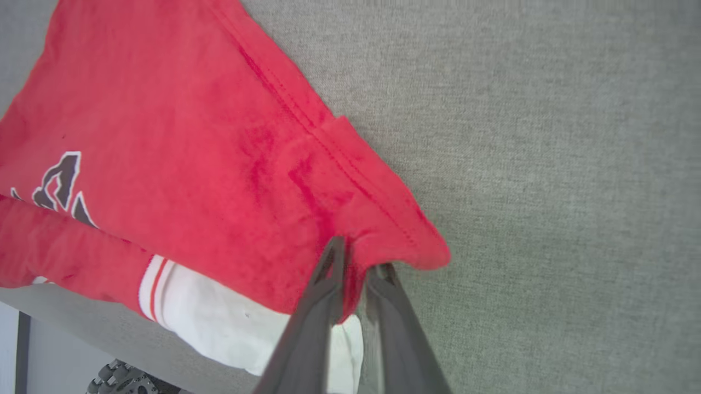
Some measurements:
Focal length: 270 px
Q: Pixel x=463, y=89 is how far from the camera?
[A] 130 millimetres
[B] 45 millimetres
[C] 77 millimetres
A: A
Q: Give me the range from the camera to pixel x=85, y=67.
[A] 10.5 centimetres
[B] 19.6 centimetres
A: B
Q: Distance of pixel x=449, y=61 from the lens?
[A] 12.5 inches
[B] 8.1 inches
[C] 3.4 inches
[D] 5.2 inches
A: D
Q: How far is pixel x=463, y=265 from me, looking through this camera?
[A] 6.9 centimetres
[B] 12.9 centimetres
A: B
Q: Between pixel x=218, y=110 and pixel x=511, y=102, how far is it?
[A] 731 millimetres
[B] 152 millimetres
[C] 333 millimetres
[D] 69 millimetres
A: B
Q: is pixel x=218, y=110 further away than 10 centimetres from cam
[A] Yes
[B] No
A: A
